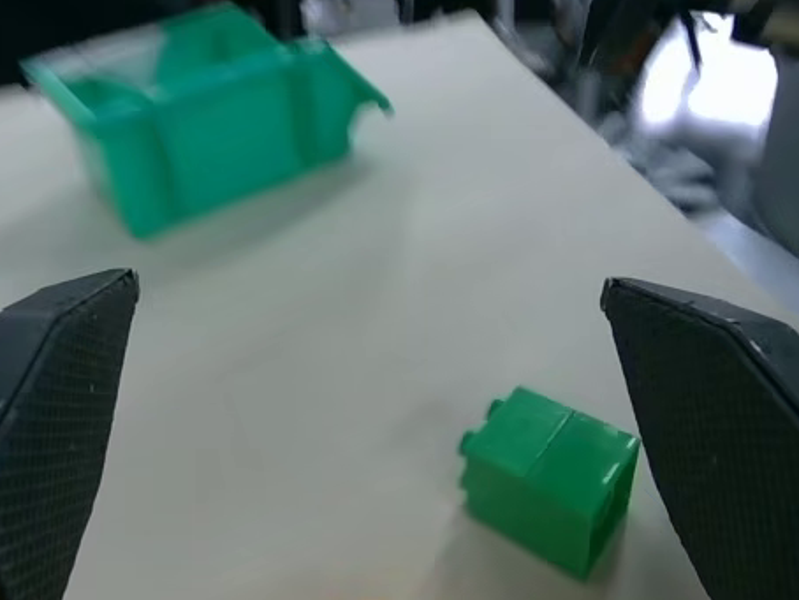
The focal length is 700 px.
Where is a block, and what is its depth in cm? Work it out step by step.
Position in the image: (549, 479)
Edges: (473, 429), (622, 517)
Size in the image = sqrt((622 - 473)^2 + (517 - 429)^2) = 173 px
Actual size ≈ 4.8 cm
Distance = focal length * actual size / size in the image = 700 * 4.8 / 173 = 19.4 cm
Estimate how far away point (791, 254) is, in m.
0.87
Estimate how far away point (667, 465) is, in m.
0.09
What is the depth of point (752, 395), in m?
0.07
